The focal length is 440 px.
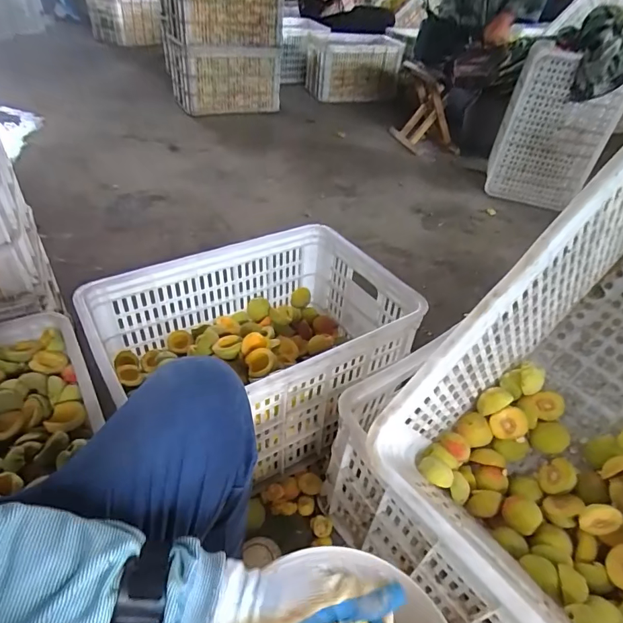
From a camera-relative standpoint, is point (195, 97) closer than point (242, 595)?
No

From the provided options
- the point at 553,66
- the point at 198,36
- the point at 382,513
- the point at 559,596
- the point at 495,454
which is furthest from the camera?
the point at 198,36

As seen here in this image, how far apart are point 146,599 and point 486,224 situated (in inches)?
67.79

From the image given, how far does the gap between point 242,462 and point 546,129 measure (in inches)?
73.19

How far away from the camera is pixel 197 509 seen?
39.4cm

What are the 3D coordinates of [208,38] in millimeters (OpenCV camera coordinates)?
(-443, -1141, 1982)

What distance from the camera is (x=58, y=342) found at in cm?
65.5

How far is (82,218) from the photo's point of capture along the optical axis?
136.8 cm

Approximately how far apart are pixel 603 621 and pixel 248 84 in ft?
7.975

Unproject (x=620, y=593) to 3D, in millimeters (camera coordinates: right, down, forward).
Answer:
(375, 344, 503)

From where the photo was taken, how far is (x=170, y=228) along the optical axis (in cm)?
153.2

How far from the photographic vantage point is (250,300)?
0.960 meters

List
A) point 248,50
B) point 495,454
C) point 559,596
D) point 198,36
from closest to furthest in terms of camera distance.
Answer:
point 559,596
point 495,454
point 198,36
point 248,50

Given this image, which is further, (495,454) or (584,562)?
(495,454)

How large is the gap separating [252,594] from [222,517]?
5.42 inches

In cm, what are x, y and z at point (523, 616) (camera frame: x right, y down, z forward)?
(18.5, 26.8, 35.9)

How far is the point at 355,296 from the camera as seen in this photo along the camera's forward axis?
951 mm

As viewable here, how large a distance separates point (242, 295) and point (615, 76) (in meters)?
1.550

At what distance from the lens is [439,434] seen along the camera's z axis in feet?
2.132

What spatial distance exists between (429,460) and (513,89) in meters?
2.022

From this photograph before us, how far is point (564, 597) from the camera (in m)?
0.480

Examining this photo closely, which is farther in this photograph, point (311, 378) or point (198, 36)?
point (198, 36)

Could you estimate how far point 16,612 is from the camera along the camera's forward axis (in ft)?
0.848
